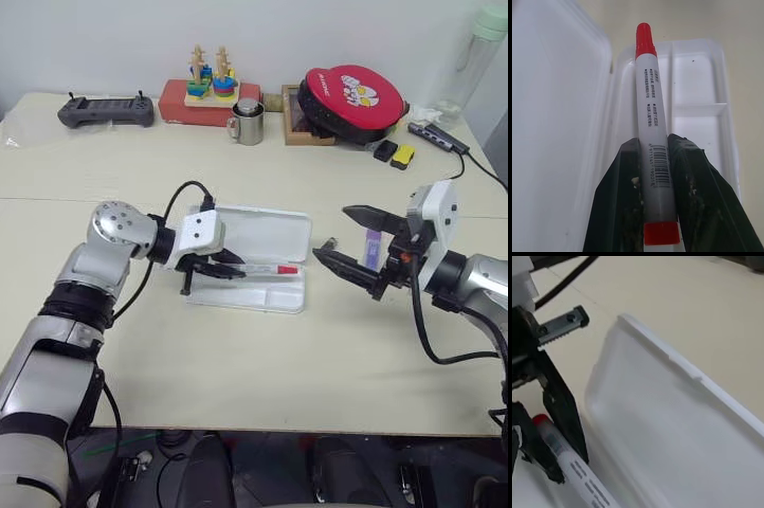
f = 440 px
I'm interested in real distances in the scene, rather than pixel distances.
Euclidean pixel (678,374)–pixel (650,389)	34 mm
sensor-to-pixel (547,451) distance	282 mm
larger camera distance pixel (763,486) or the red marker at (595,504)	The red marker at (595,504)
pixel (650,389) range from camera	316 mm
